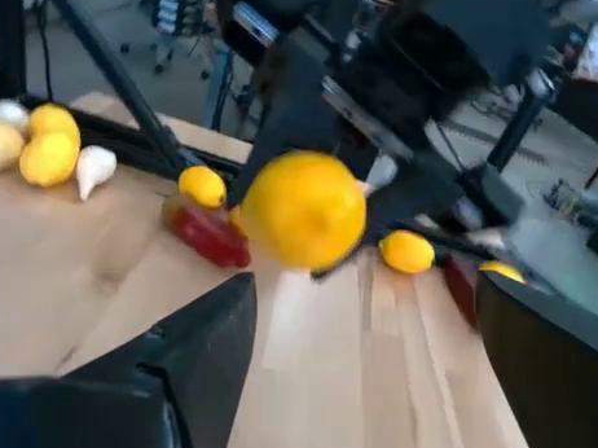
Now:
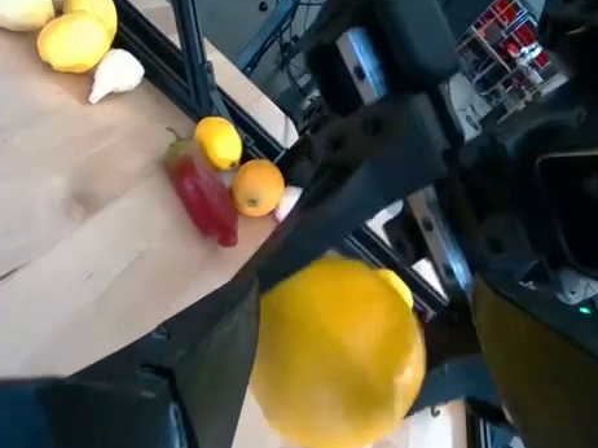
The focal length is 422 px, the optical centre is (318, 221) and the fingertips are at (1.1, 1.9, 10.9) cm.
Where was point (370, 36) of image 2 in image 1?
[250, 4]
